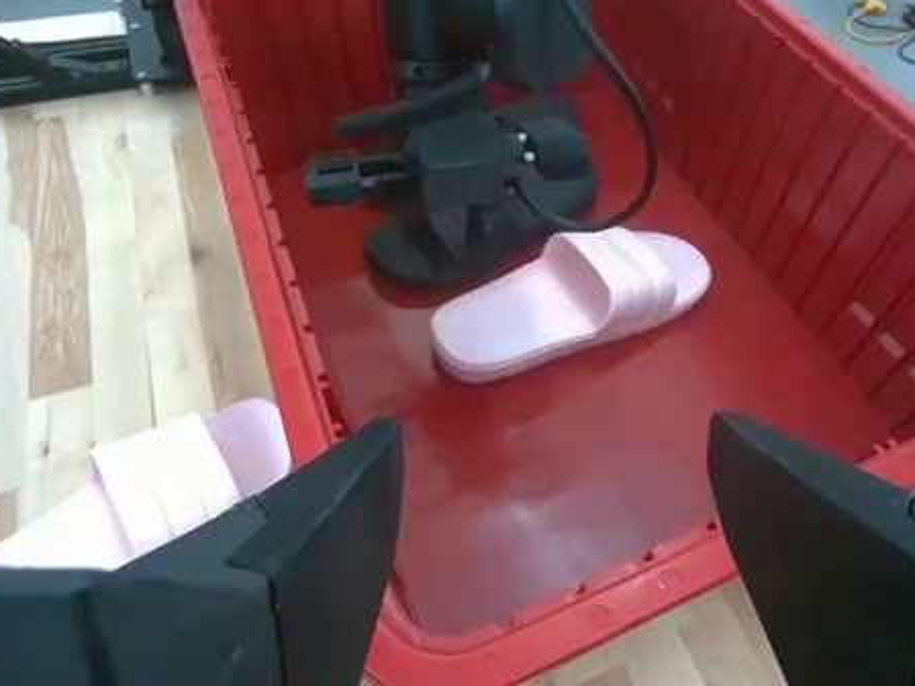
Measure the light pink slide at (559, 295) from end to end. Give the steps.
Actual size ≈ 25.0 cm
Edge pixels: (431, 339), (697, 250)
Size in the image = sqrt((697 - 431)^2 + (339 - 250)^2) = 280 px
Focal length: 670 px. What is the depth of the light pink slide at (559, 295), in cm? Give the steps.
Depth = focal length * actual size / size in the image = 670 * 25.0 / 280 = 59.8 cm
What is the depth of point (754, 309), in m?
0.589
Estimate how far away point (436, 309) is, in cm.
58.6
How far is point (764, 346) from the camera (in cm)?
56.7
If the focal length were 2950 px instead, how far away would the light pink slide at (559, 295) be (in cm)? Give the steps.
Depth = focal length * actual size / size in the image = 2950 * 25.0 / 280 = 263.4 cm
